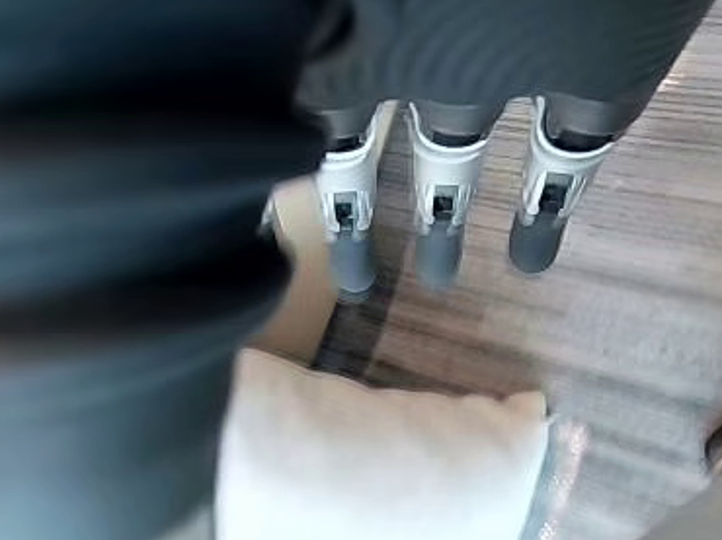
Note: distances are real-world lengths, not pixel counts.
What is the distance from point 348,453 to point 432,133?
31.5cm

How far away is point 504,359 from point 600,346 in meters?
0.095

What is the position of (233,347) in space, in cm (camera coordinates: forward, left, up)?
(6.8, 1.5, -0.9)

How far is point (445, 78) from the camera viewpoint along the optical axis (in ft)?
0.281

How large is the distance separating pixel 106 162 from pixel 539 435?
551 millimetres

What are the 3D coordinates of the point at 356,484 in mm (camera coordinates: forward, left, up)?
(402, 3, -150)

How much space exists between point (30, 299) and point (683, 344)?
0.566 metres

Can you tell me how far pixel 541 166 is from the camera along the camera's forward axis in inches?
5.45

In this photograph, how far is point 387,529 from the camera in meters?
0.410

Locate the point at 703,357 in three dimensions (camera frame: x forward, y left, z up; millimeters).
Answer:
(507, -307, -78)

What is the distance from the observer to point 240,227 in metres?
0.065

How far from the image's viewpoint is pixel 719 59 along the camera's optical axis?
0.540 meters

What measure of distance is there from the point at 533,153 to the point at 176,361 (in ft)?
0.338

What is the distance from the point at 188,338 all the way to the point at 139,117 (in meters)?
0.022

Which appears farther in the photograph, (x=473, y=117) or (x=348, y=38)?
(x=473, y=117)

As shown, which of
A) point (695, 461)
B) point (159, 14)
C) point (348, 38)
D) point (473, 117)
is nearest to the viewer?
point (159, 14)

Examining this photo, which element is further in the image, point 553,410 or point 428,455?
point 553,410

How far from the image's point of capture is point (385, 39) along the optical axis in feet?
0.235

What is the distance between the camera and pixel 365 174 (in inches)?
5.60

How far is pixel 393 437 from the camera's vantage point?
1.416ft

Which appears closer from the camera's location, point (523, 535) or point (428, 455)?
point (428, 455)

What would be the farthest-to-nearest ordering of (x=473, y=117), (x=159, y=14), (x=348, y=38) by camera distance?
(x=473, y=117)
(x=348, y=38)
(x=159, y=14)

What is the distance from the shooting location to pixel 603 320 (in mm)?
553
